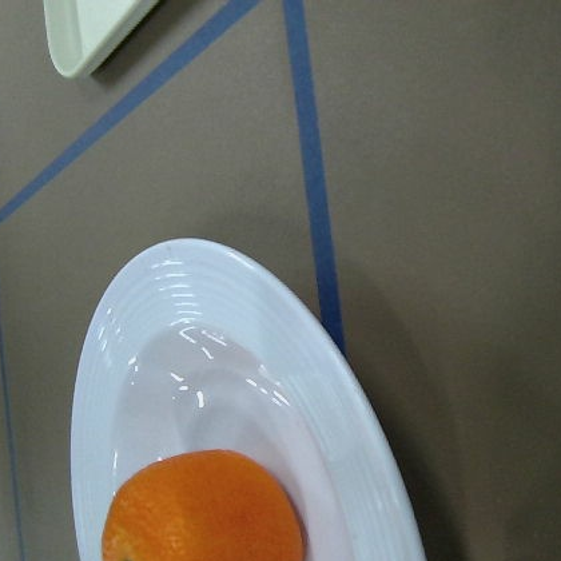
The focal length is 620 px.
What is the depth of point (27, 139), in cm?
43.1
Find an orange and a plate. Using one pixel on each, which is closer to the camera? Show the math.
Orange: at (203, 550), depth ≈ 18.3 cm
Plate: at (203, 357), depth ≈ 23.3 cm
Comparison: 18.3 < 23.3
Closer to the camera: orange
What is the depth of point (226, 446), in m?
0.238
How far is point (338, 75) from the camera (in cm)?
20.2
